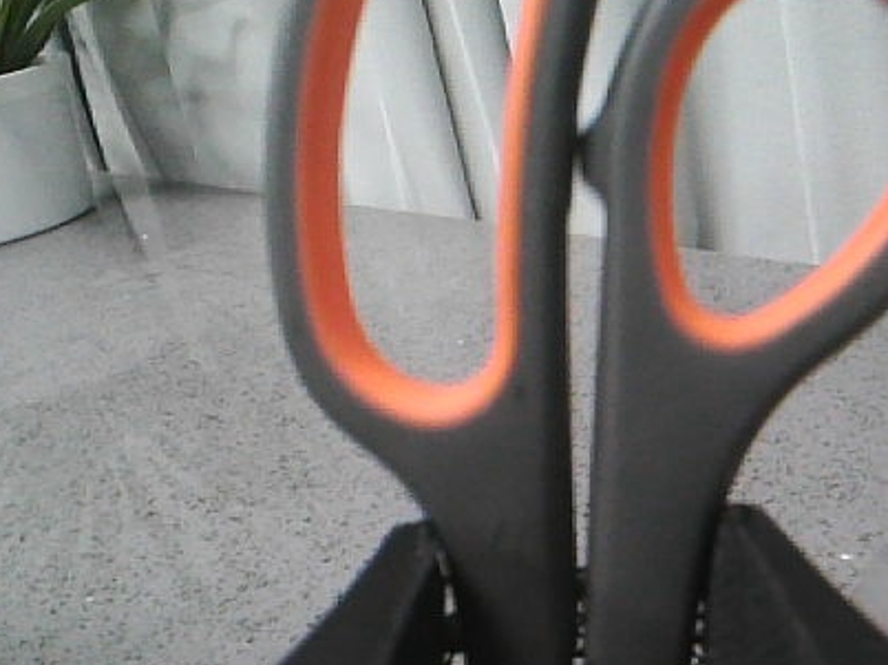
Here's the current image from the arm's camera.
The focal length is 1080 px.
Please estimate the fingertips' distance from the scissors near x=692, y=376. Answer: 3.2 centimeters
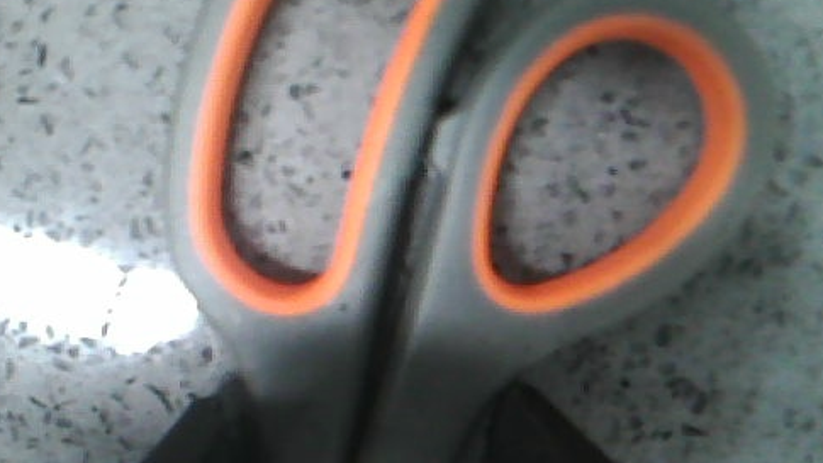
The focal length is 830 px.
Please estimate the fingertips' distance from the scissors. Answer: 1.3 centimeters
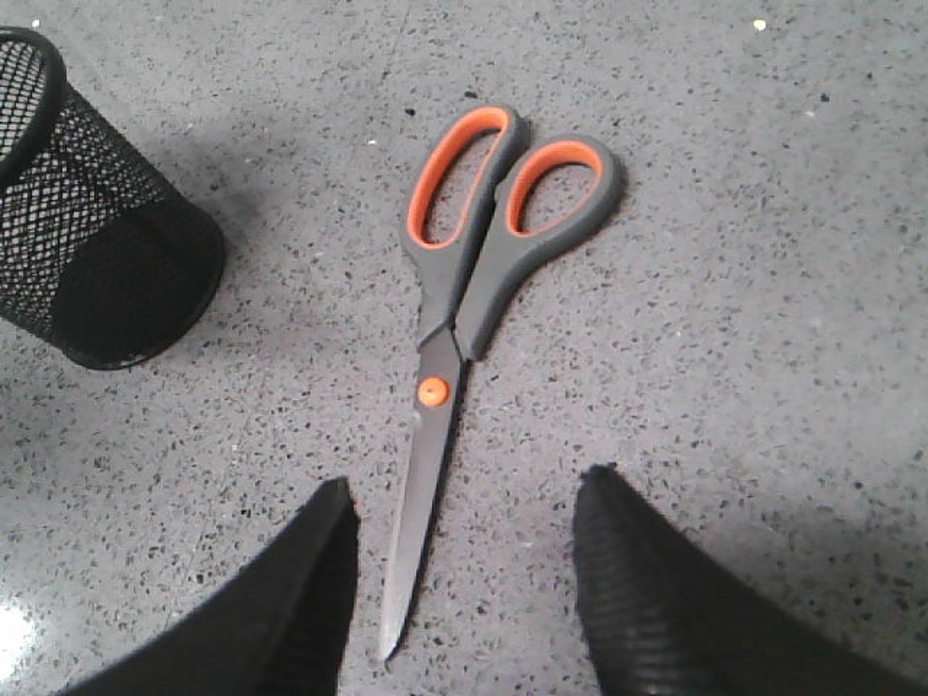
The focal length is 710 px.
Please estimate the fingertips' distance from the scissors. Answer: 14.6 centimeters
